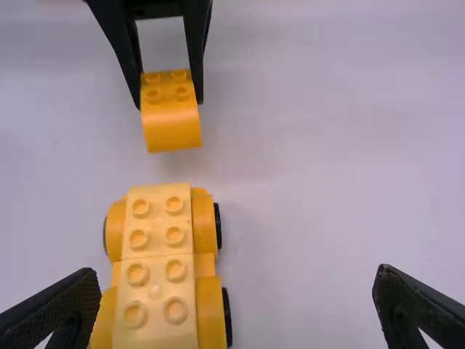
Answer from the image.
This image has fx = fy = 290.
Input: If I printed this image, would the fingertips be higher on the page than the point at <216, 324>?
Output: yes
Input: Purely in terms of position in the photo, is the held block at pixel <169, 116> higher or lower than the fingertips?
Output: higher
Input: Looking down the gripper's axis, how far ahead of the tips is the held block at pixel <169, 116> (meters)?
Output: about 0.088 m
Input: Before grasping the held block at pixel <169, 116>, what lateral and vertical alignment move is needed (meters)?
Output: left: 0.037 m / up: 0.034 m
